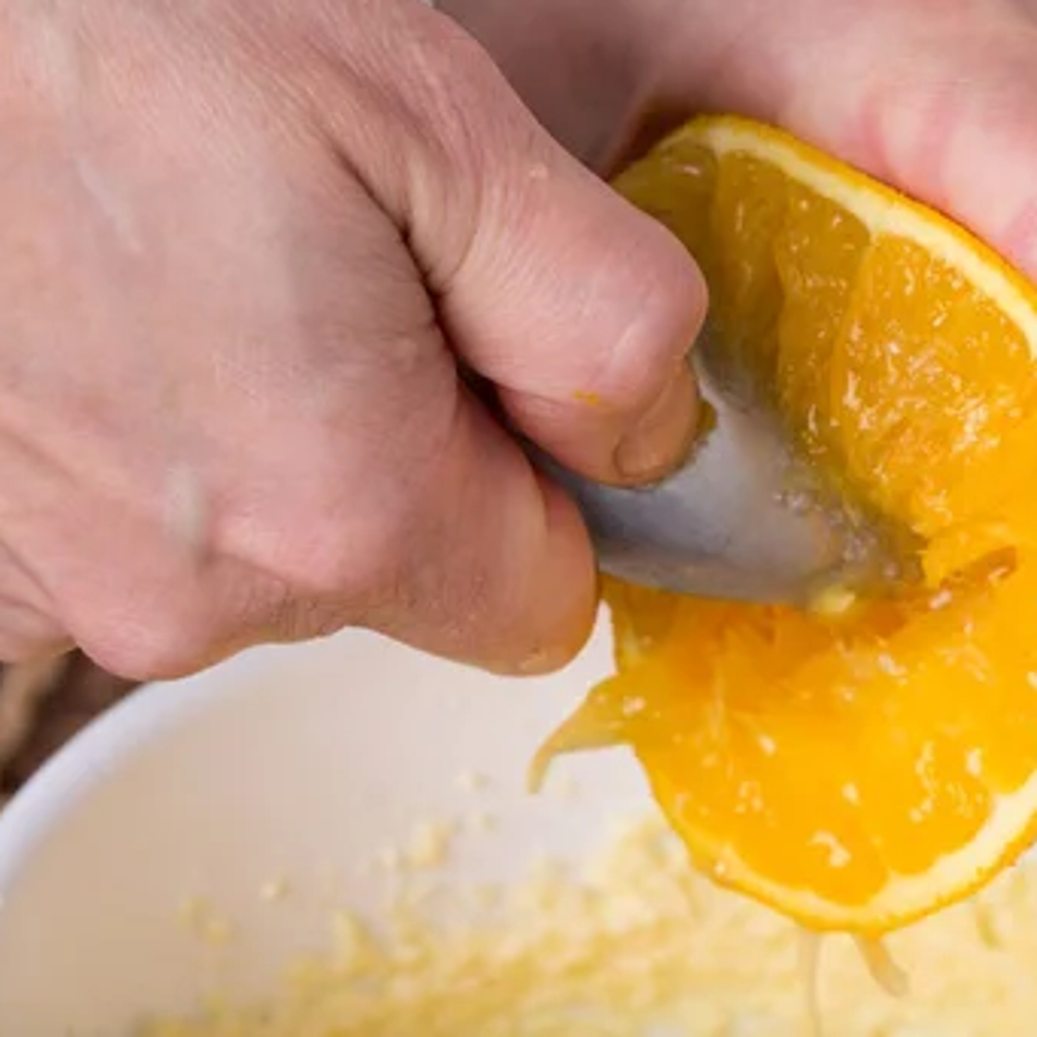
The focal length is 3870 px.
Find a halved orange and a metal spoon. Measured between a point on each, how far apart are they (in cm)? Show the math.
Halved orange: at (938, 454), depth ≈ 38.8 cm
Metal spoon: at (737, 515), depth ≈ 38.3 cm
Difference in the image plane ≈ 2.1 cm
Depth difference = 38.8 - 38.3 = 0.5 cm
Distance = √(difference in the image plane² + depth difference²) = √(2.1² + 0.5²) = 2.2 cm
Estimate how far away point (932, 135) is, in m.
0.394
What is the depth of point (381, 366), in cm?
34.2
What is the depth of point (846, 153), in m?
0.407
